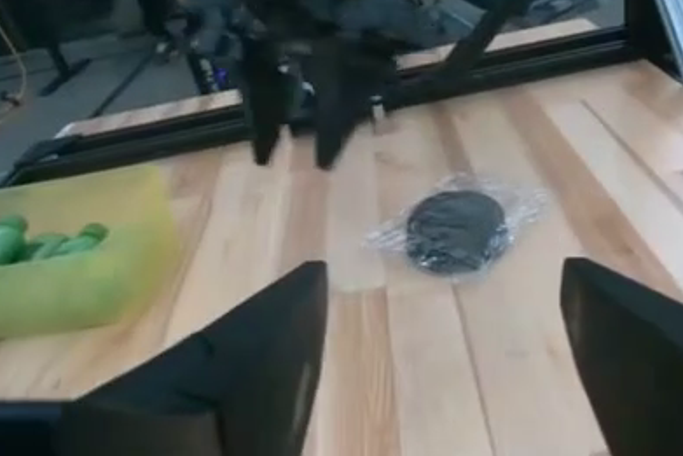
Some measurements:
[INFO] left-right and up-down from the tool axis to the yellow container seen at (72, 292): left by 24.1 centimeters, down by 15.4 centimeters
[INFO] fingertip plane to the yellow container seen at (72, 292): 24.6 centimeters
